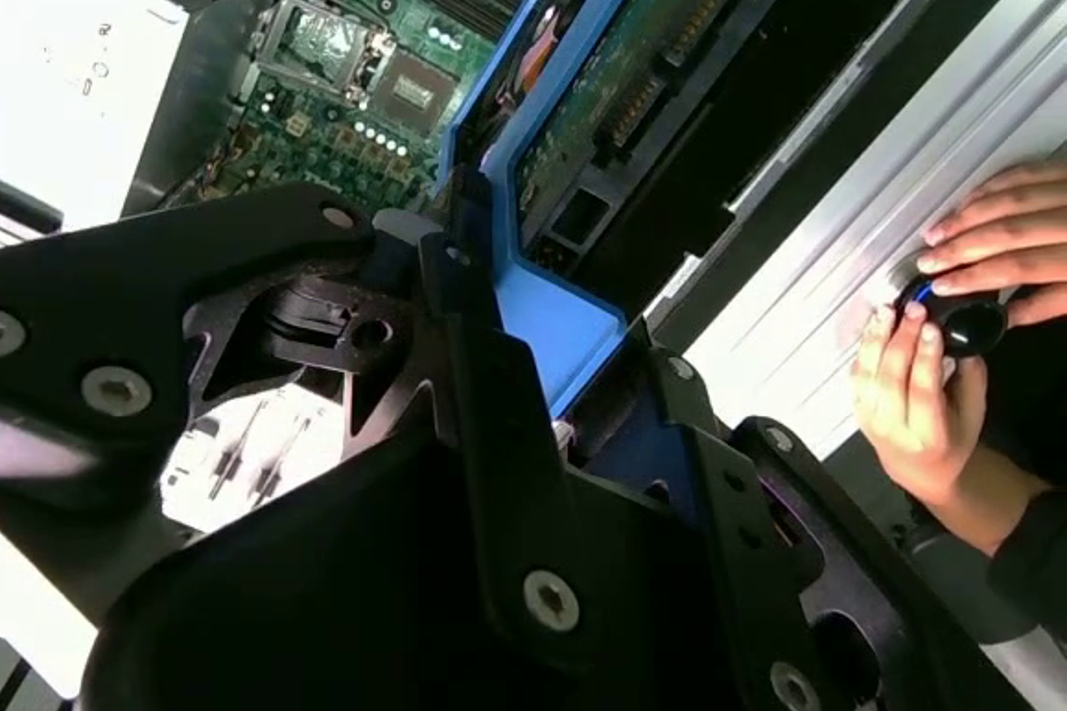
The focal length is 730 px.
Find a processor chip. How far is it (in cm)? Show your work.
Position in the image: (413, 91)
Endpoints: (398, 122), (428, 64)
Apparent span = sqrt((428 - 398)^2 + (122 - 64)^2) = 65 px
Actual span: about 3.9 cm
Distance from the camera = focal length * actual span / apparent span = 730 * 3.9 / 65 = 43.8 cm
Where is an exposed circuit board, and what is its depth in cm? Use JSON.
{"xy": [397, 2], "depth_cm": 41.5}
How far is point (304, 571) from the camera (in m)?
0.07
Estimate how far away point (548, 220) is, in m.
0.14
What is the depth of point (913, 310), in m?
0.48
